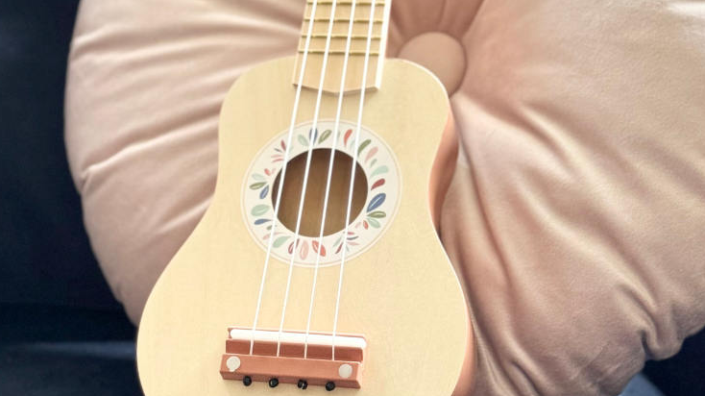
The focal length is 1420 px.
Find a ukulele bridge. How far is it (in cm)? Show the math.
Pixel: (293, 358)
Endpoints: (224, 354), (362, 361)
Apparent span = √((362 - 224)² + (361 - 354)²) = 138 px
Actual span ≈ 6.5 cm
Distance from the camera = focal length × actual span / apparent span = 1420 × 6.5 / 138 = 66.9 cm
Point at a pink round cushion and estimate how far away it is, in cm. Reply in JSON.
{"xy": [535, 46], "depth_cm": 73.4}
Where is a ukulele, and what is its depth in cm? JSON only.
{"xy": [330, 190], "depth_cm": 72.1}
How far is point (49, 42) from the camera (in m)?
0.868
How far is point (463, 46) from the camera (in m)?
0.789
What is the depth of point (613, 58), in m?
0.710
